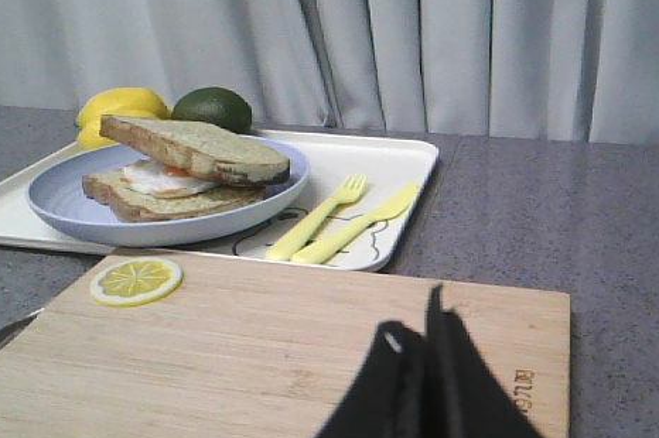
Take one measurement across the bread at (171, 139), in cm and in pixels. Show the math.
Real size ≈ 16.6 cm
Edges: (102, 116), (287, 178)
Apparent size = √((287 - 102)² + (178 - 116)²) = 195 px
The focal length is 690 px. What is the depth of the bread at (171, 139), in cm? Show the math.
Distance from the camera = focal length · real size / apparent size = 690 · 16.6 / 195 = 58.7 cm
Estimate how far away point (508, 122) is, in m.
0.77
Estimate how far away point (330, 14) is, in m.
0.75
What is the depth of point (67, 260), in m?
0.53
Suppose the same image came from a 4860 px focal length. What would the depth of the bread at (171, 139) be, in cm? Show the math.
Distance from the camera = focal length · real size / apparent size = 4860 · 16.6 / 195 = 413.7 cm
